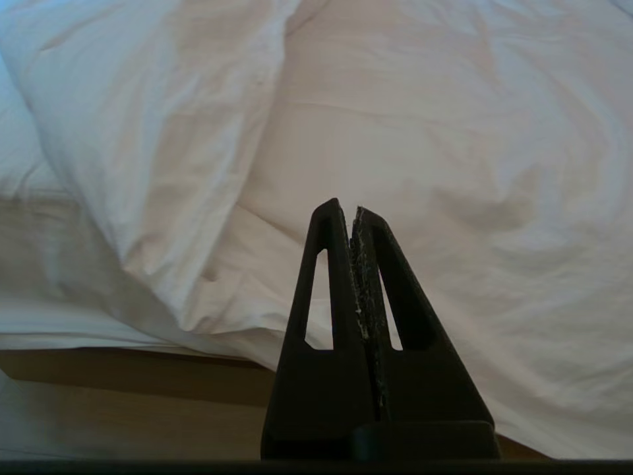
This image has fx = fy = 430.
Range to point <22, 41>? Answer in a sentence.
I'd estimate 465 mm.

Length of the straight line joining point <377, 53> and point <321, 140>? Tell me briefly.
Best guess: 185 mm.

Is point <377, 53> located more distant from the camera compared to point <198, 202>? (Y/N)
Y

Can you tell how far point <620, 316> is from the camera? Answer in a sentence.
It's roughly 335 mm from the lens.

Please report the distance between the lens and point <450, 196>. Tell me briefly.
Looks like 351 mm.

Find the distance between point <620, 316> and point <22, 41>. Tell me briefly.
Close to 641 mm.

